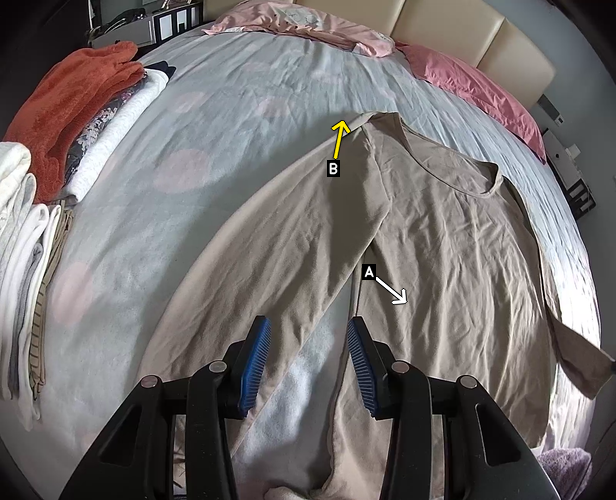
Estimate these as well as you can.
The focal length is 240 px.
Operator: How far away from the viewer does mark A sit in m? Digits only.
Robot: 0.208
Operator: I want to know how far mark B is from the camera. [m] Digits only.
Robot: 0.315
